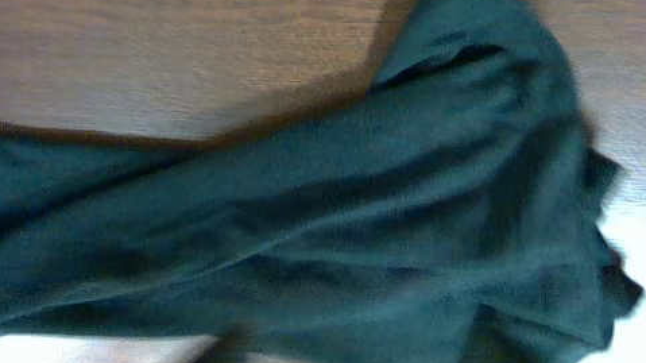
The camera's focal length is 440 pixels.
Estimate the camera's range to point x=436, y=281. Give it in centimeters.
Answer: 22.5 centimetres
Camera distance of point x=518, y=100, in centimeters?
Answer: 19.0 centimetres
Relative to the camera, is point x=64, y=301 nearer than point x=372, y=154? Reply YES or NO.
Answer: NO
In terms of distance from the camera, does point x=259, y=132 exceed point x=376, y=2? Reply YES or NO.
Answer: YES
